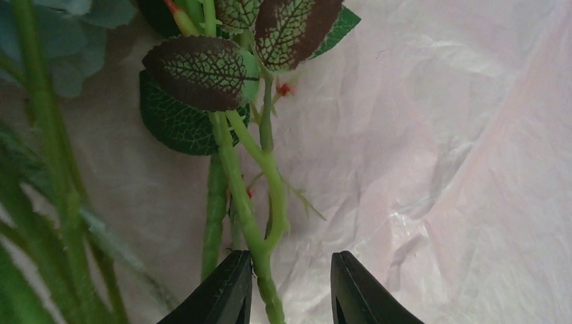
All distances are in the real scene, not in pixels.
Work out how far point (336, 158) is from point (130, 194). Reply in plain English.
approx 7.9 cm
What's the camera's distance to point (501, 296)? Reply in plain English.
Estimated at 15.0 cm.
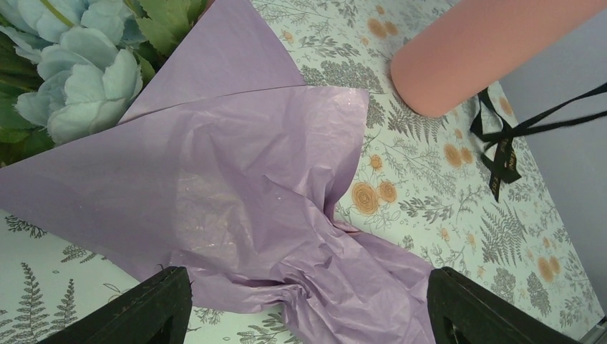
Work out how far point (31, 143) is from point (483, 106). Reply in plain English.
approx 67.8 cm
What's the camera's distance to point (483, 106)? Reply in plain English.
Estimated at 60.8 cm.
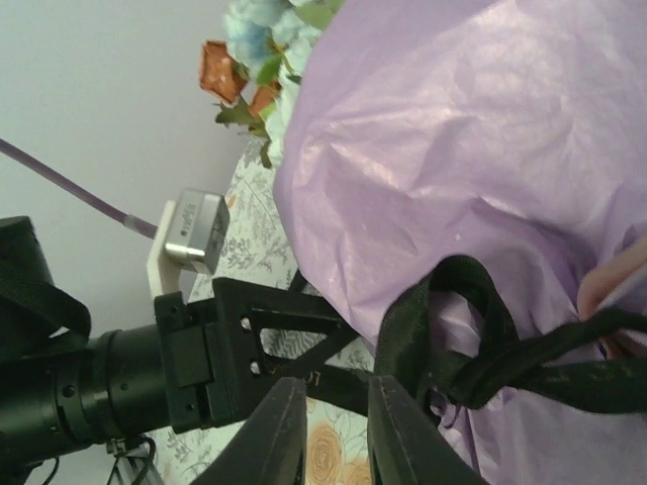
Work out how far point (338, 170) is from point (41, 243). Reply in plain English.
approx 46.1 cm
What's the camera's distance to point (605, 108)? Reply in plain English.
Estimated at 13.9 cm.
